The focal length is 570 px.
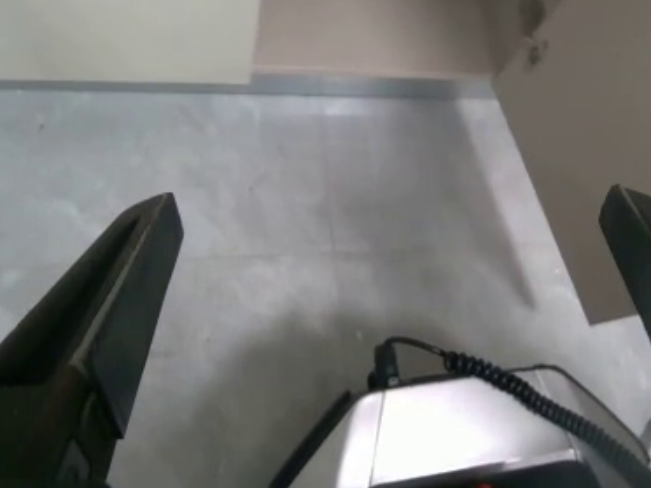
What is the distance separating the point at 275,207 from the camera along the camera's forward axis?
87.2cm

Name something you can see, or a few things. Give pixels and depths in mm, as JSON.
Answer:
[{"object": "floor", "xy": [231, 212], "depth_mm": 851}]

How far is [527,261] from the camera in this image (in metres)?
0.934

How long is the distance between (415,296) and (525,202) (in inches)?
10.83

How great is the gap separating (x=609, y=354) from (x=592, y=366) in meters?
0.040

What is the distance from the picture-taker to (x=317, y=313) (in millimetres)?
838

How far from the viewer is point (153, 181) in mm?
833

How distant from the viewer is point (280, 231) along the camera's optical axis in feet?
2.827

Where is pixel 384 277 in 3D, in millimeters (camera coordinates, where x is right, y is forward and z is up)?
(92, 877, -51)

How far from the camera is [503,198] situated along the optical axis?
96.6 cm

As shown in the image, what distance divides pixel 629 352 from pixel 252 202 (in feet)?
2.157

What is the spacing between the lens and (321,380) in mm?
810

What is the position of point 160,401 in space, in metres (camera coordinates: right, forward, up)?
(-0.216, 0.758, -0.207)

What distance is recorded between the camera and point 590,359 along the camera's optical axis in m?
0.897

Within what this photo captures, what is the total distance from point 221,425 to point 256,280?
0.204m
